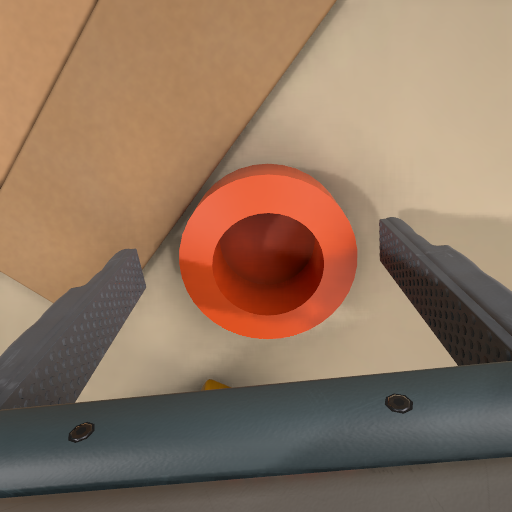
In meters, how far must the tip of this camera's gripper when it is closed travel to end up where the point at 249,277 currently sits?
0.04

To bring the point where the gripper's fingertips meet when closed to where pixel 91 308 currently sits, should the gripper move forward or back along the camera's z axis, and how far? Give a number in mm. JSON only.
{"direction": "back", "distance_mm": 56}

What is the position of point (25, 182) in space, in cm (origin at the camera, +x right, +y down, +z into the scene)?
(-12.9, -4.1, 21.5)

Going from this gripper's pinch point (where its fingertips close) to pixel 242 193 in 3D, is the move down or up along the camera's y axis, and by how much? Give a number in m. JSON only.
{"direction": "up", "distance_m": 0.030}

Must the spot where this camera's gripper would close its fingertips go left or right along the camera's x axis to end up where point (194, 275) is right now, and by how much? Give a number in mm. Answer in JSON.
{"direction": "left", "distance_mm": 34}

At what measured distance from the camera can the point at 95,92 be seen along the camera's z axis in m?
0.20

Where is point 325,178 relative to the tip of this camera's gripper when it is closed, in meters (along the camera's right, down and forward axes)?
(0.038, -0.043, 0.012)

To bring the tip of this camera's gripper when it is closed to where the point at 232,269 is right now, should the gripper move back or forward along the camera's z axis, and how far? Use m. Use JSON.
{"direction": "forward", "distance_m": 0.034}

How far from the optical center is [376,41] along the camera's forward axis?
194 mm

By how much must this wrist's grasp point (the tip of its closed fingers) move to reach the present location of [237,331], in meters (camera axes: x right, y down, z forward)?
(-0.012, 0.044, 0.011)

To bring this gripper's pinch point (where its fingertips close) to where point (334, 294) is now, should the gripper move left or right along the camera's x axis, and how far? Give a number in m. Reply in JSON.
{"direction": "right", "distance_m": 0.041}

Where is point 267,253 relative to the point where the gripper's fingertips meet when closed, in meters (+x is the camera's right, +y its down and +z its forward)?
(0.006, -0.001, 0.030)

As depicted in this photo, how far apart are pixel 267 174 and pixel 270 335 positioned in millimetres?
91

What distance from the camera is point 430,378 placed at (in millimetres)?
73

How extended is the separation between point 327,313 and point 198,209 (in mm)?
90

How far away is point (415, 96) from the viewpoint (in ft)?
0.67

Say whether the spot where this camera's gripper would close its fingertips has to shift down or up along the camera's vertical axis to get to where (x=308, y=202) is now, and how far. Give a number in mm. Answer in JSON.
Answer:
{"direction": "up", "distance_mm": 25}

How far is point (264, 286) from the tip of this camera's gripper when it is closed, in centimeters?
4.0

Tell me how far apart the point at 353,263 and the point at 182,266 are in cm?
9.0

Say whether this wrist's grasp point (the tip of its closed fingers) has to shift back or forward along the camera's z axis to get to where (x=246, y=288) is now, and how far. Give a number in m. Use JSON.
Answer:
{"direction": "forward", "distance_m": 0.026}
